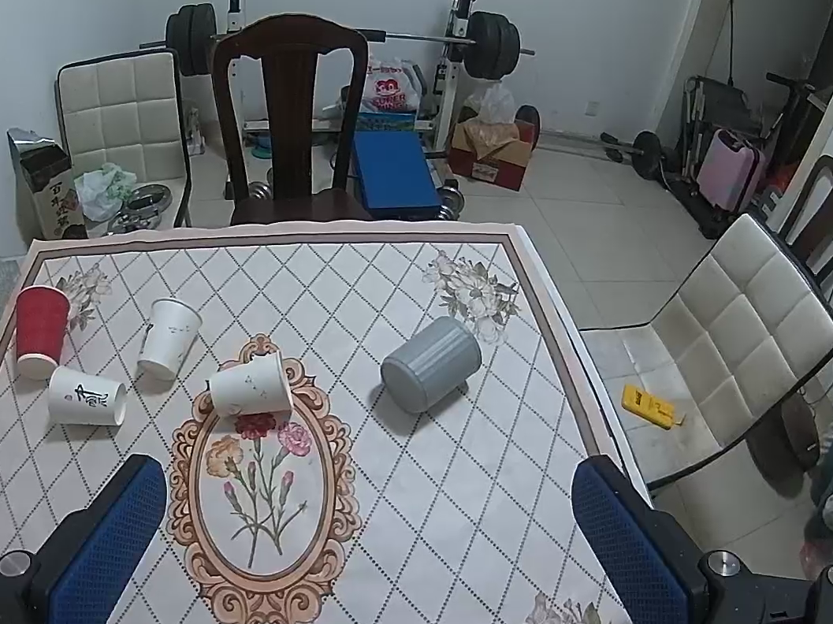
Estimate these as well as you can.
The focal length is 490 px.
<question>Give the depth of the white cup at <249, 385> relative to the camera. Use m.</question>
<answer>0.525</answer>
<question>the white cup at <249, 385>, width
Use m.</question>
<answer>0.058</answer>
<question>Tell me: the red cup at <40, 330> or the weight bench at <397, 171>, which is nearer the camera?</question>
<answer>red cup</answer>
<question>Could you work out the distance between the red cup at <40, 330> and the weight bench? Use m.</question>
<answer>1.511</answer>
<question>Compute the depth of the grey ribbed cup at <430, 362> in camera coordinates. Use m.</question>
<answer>0.546</answer>
